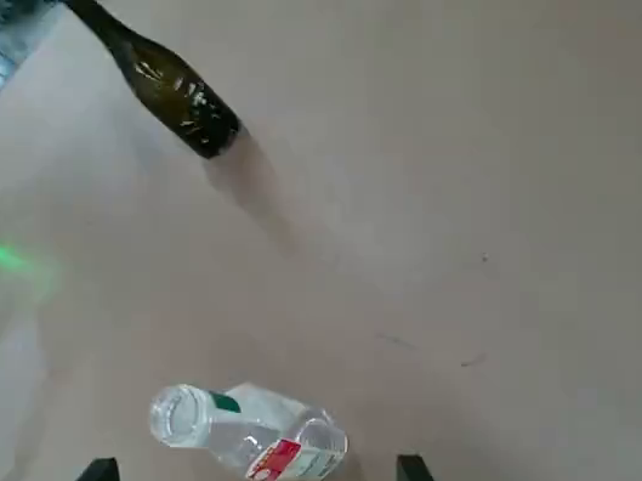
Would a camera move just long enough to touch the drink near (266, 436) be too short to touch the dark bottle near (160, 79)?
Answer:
yes
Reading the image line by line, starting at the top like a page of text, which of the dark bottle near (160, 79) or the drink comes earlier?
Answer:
the dark bottle
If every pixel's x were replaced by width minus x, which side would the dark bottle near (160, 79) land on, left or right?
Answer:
right
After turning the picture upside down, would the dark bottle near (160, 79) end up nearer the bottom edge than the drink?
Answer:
yes
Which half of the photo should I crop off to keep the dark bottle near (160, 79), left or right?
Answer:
right
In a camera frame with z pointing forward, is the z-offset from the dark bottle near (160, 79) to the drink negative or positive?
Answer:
negative
